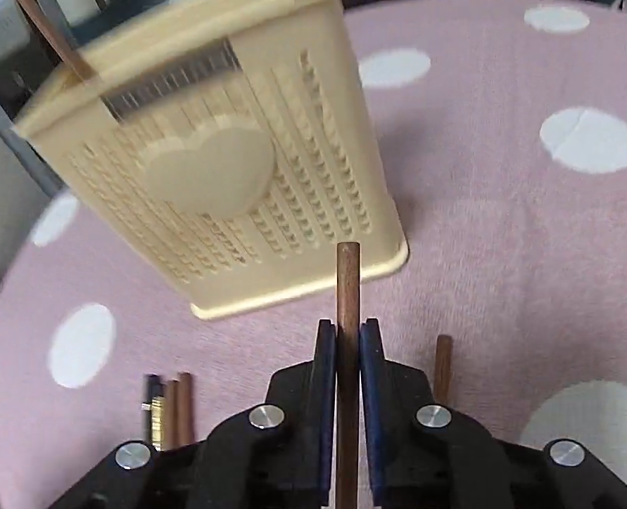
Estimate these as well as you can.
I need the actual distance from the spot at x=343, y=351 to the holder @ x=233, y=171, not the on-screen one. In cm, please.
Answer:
about 8.8 cm
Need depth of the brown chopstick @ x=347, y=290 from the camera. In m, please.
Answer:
about 0.130 m
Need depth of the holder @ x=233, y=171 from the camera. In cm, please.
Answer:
about 16.9 cm
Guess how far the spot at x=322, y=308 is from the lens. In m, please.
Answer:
about 0.234 m
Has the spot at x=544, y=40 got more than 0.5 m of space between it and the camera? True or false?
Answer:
false
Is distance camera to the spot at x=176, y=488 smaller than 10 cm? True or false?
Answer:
true
